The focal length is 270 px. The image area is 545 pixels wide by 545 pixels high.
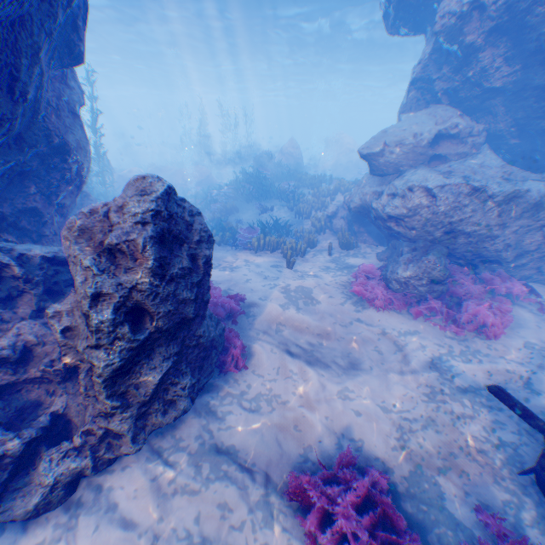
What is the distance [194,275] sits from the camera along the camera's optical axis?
435cm

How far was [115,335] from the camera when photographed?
3404mm

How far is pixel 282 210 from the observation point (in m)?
15.6

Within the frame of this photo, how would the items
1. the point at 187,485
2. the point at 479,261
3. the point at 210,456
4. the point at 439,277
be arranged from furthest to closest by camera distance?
the point at 479,261, the point at 439,277, the point at 210,456, the point at 187,485

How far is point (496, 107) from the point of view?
930 cm

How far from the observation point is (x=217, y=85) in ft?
152

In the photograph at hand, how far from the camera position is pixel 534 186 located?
7.82 meters

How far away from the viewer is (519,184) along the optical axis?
26.3 feet

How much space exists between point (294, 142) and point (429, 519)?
27124mm

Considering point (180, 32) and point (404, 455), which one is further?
point (180, 32)

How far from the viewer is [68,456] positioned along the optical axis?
3734 mm

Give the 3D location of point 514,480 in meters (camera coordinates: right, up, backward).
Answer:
(3.97, -3.41, -4.46)

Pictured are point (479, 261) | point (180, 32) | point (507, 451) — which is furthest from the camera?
point (180, 32)

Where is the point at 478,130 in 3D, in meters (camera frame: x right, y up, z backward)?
(7.08, 4.88, -9.38)

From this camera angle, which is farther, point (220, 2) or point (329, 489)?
point (220, 2)

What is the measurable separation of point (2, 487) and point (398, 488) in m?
5.52

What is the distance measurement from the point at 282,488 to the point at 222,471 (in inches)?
38.4

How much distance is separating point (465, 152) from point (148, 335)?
11555 millimetres

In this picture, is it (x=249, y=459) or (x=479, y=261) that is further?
(x=479, y=261)

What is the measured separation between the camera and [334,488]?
13.2 feet

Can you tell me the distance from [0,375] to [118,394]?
179cm

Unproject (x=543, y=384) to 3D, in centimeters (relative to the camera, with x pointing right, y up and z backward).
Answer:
(610, -252, -612)

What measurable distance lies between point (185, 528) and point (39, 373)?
9.99 ft
